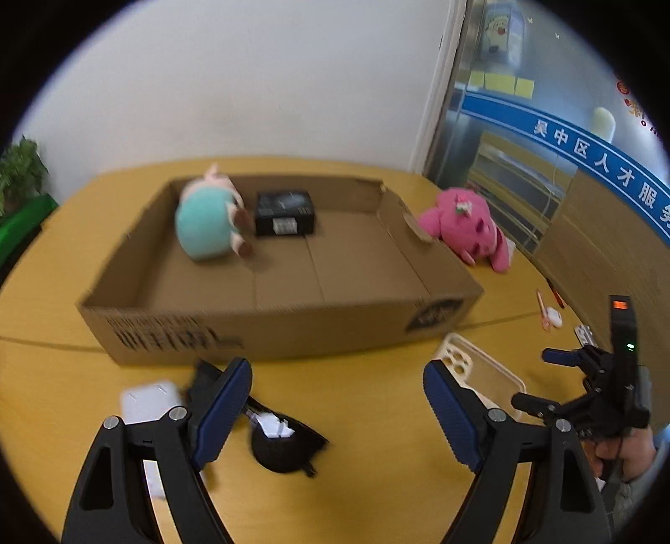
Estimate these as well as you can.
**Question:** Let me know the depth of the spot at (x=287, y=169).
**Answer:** 71.8 centimetres.

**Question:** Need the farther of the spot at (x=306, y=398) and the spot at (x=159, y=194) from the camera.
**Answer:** The spot at (x=159, y=194).

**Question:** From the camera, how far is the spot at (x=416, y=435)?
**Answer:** 22.3 centimetres.

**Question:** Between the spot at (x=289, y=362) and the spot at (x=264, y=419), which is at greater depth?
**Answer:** The spot at (x=289, y=362).

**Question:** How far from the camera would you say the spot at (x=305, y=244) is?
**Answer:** 42.1 centimetres.

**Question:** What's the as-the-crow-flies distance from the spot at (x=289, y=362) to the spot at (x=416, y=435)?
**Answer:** 15.3 centimetres.

